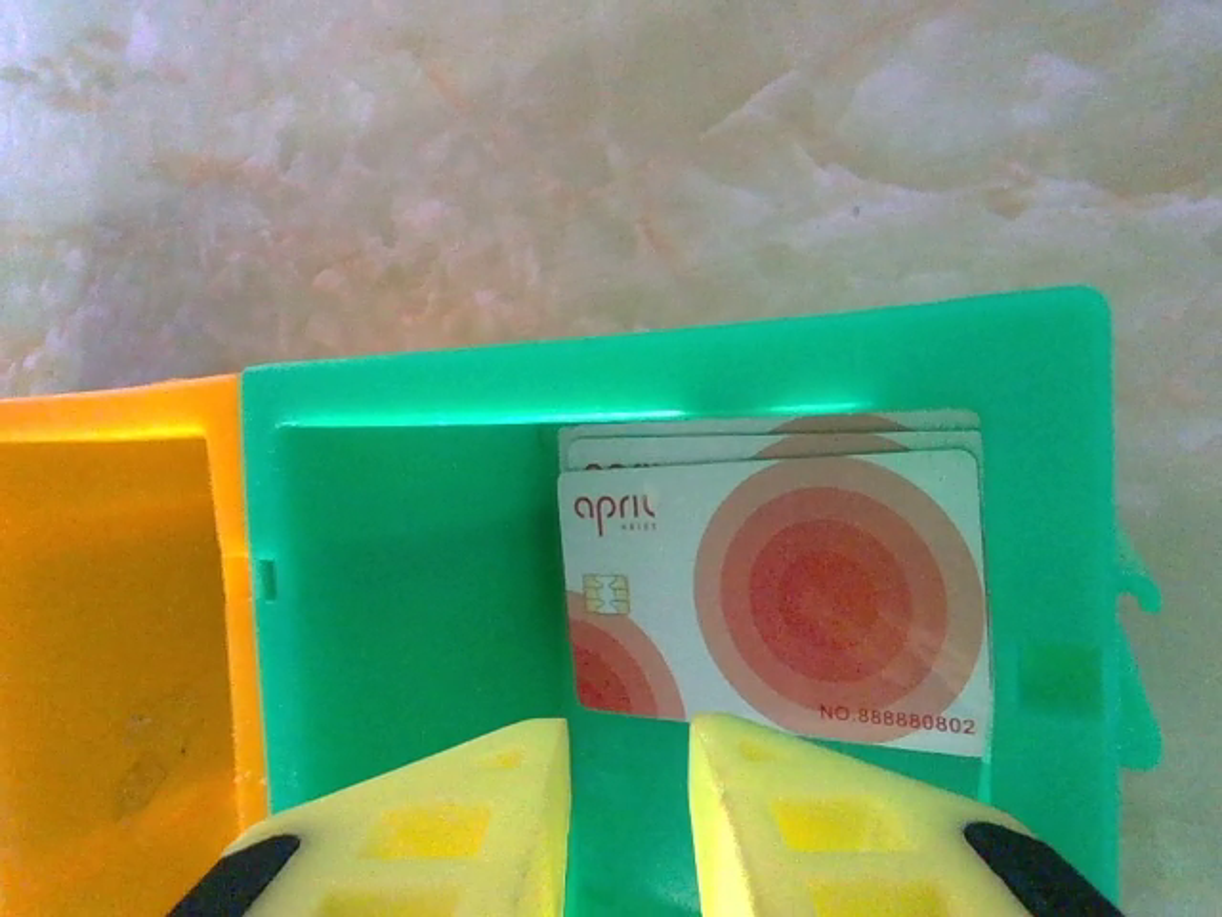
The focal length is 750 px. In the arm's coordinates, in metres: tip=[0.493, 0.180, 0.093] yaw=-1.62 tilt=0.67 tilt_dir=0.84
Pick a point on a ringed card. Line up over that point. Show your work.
Ringed card: pixel (783, 593)
Going straight down, the gripper lands at: (790, 636)
Error right in the image ≈ 0.000 m
Error up in the image ≈ 0.008 m
Image right, in the arm's axes = (cos(yaw), sin(yaw)) = (cos(-1.62), sin(-1.62)) = (-0.049, -0.999)
Image up, in the arm's axes = (-sin(yaw), cos(yaw)) = (0.999, -0.049)
Move = error right × image right + error up × image up = 0.000 × (-0.049, -0.999) + 0.008 × (0.999, -0.049) = (0.008, 0.000) m
Goal = tip + move = (0.493, 0.180) + (0.008, 0.000) = (0.501, 0.180) m
Distance to move = √(0.008² + 0.000²) = 0.008 m
Lined up to begin with (within 0.02 m)? 0.008 < 0.02, so yes
